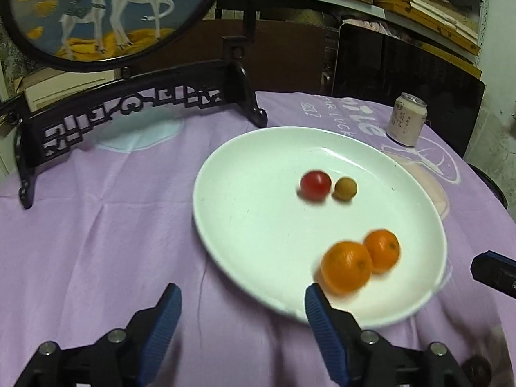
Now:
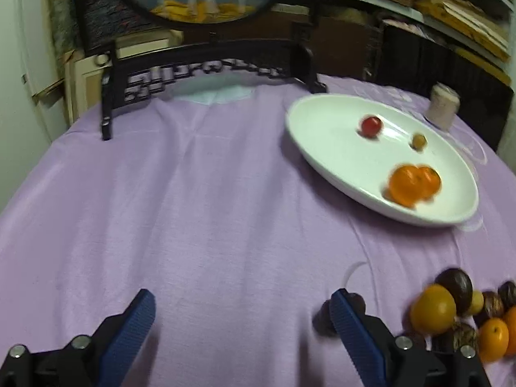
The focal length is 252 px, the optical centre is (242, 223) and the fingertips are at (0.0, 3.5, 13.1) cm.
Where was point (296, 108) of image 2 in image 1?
[209, 164]
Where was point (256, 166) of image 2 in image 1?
[162, 250]
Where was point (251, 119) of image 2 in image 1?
[169, 173]
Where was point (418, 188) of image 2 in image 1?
[360, 276]
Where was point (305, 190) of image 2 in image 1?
[209, 289]
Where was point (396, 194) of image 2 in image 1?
[331, 285]
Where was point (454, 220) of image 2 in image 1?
[412, 310]
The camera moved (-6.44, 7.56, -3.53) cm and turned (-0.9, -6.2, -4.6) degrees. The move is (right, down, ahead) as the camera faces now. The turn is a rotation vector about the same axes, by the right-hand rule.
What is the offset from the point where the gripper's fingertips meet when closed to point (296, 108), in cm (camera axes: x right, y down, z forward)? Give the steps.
Same point in image 1: (209, 164)
Lens distortion: too large to triangulate
Depth ≈ 27.8 cm
Right of the camera ≈ 6.6 cm
Down from the camera ≈ -13.9 cm
From the fingertips = (right, down, depth) − fingertips = (6.6, -13.9, 27.8) − (0.0, 3.5, 13.1) = (6.6, -17.4, 14.7) cm
Is that point where the fingertips would close? no
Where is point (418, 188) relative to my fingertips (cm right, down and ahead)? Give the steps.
Same point in image 1: (360, 276)
Lens distortion: too large to triangulate
Depth ≈ 18.9 cm
Right of the camera ≈ 16.2 cm
Down from the camera ≈ -3.1 cm
From the fingertips = (right, down, depth) − fingertips = (16.2, -3.1, 18.9) − (0.0, 3.5, 13.1) = (16.2, -6.6, 5.8) cm
Is that point where the fingertips would close? no
